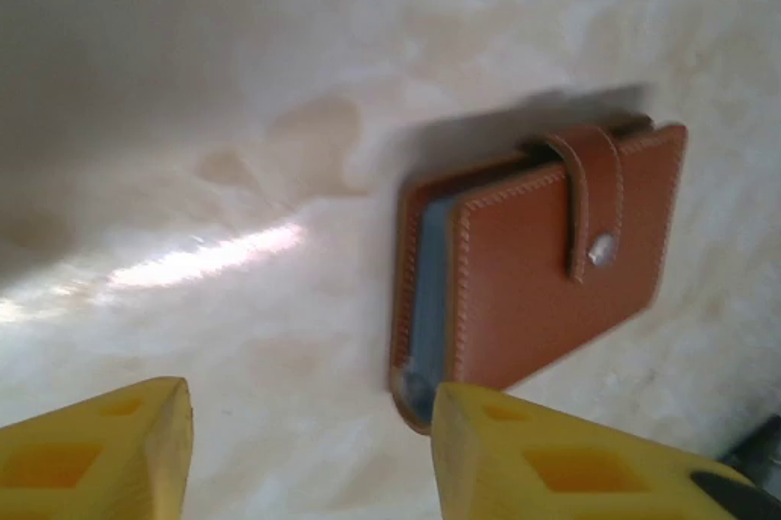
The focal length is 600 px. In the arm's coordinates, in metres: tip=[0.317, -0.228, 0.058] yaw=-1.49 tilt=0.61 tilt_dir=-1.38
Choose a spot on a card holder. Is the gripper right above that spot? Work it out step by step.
Card holder: at (539, 255)
Going straight down, the gripper lands at: (195, 286)
Offset right in the image ~ 0.087 m
Offset up in the image ~ -0.007 m (measured parallel to the ground, though from here the point appears above the landing spot)
Image right, in the arm's axes = (cos(yaw), sin(yaw)) = (cos(-1.49), sin(-1.49)) = (0.081, -0.997)
Image up, in the arm's axes = (-sin(yaw), cos(yaw)) = (0.997, 0.081)
Move = offset right * image right + offset up * image up = 0.087 * (0.081, -0.997) + (-0.007) * (0.997, 0.081) = (0.000, -0.087) m
Target = tip + move = (0.317, -0.228) + (0.000, -0.087) = (0.317, -0.315) m
Length of the move = sqrt(0.000**2 + (-0.087)**2) = 0.087 m
Lined up (within 0.02 m)? 0.087 >= 0.02, so no
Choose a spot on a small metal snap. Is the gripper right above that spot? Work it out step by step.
Small metal snap: at (602, 252)
Going straight down, the gripper lands at: (195, 286)
Offset right in the image ~ 0.108 m
Offset up in the image ~ -0.011 m (measured parallel to the ground, though from here the point appears above the landing spot)
Image right, in the arm's axes = (cos(yaw), sin(yaw)) = (cos(-1.49), sin(-1.49)) = (0.081, -0.997)
Image up, in the arm's axes = (-sin(yaw), cos(yaw)) = (0.997, 0.081)
Move = offset right * image right + offset up * image up = 0.108 * (0.081, -0.997) + (-0.011) * (0.997, 0.081) = (-0.002, -0.109) m
Target = tip + move = (0.317, -0.228) + (-0.002, -0.109) = (0.315, -0.337) m
Length of the move = sqrt((-0.002)**2 + (-0.109)**2) = 0.109 m
Lined up (within 0.02 m)? 0.109 >= 0.02, so no
